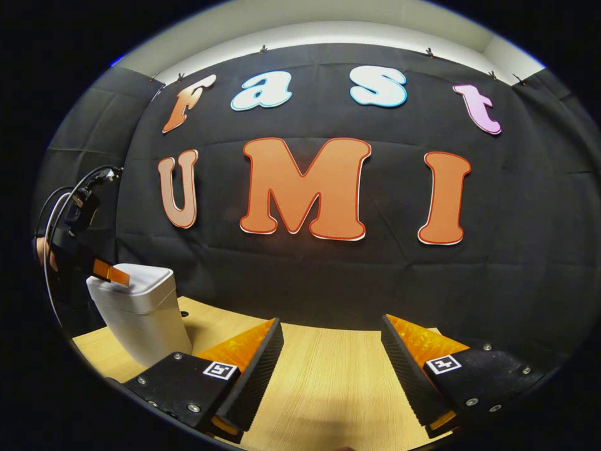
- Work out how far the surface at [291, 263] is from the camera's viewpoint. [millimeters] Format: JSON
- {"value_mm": 557}
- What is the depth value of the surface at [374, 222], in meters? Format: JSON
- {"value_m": 0.490}
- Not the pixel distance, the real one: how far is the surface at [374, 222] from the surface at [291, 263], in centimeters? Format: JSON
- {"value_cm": 26.1}
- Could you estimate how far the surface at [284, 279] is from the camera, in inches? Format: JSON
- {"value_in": 22.6}
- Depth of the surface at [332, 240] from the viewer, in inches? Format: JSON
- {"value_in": 20.4}
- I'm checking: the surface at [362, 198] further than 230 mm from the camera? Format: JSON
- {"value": true}
